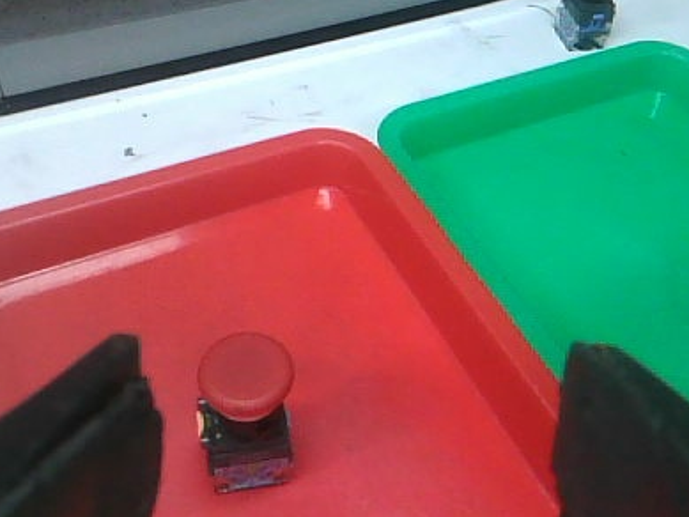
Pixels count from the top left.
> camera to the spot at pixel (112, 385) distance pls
9.9 centimetres
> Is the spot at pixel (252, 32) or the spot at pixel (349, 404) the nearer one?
The spot at pixel (349, 404)
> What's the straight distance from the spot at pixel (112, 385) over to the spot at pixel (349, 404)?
33.8 centimetres
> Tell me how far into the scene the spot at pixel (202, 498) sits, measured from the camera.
39.5 centimetres
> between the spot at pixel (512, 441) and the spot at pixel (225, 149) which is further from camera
The spot at pixel (225, 149)
